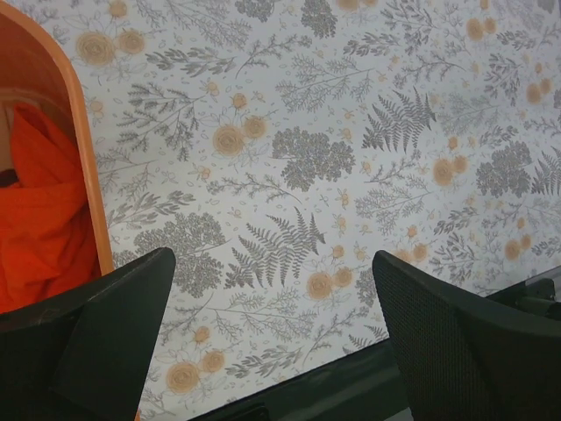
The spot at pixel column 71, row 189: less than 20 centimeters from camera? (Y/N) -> N
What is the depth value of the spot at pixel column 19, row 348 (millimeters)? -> 61 millimeters
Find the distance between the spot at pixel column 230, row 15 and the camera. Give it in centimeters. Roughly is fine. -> 44 centimeters
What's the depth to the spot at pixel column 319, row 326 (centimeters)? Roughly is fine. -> 49 centimeters
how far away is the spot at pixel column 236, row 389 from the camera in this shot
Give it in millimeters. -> 449 millimeters
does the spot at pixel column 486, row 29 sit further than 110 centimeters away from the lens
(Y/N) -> N
